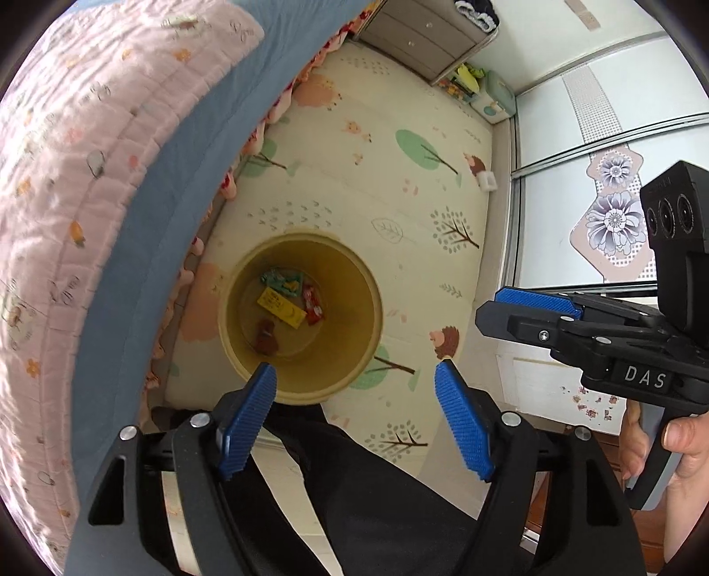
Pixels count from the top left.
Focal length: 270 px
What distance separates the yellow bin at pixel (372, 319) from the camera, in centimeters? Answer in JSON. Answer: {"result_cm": 49.8}
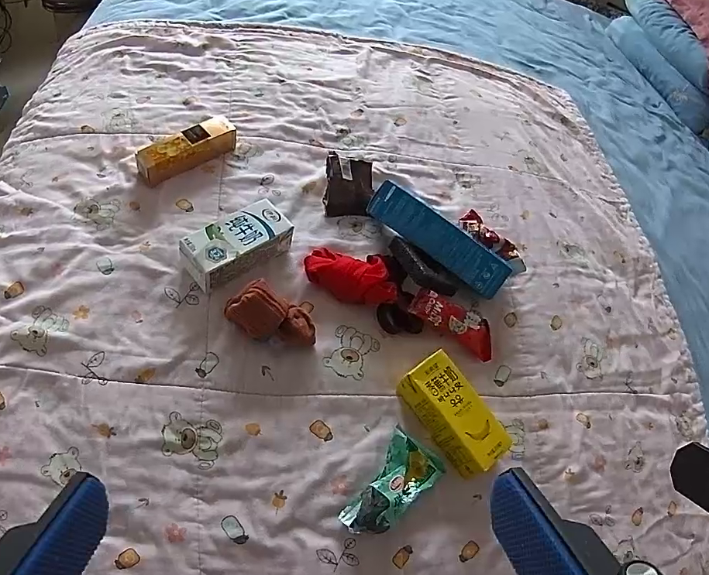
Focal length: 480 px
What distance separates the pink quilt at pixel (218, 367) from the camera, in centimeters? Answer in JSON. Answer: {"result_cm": 43.0}
